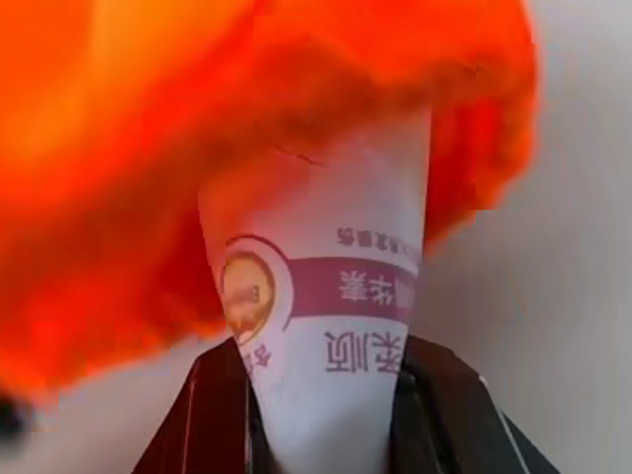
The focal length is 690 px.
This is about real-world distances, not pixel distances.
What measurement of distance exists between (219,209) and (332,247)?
13mm

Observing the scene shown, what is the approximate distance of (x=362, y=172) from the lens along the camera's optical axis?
0.069m

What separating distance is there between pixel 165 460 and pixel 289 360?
1.5cm

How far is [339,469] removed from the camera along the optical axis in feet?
0.209

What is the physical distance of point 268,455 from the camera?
0.212 feet

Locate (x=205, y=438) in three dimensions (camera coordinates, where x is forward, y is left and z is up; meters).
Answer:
(0.064, 0.011, -0.019)

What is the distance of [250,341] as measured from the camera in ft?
0.220

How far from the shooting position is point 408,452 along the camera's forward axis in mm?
64

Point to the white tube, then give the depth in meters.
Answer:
(325, 311), 0.065 meters

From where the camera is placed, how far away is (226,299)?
0.070 metres

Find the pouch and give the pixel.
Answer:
(150, 85)

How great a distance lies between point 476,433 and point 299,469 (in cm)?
1.7

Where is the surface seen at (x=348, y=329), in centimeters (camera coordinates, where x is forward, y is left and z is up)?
(6.5, -0.3, -0.9)

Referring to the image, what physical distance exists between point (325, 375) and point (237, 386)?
0.012 m

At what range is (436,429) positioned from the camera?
0.067m

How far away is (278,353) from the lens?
65mm
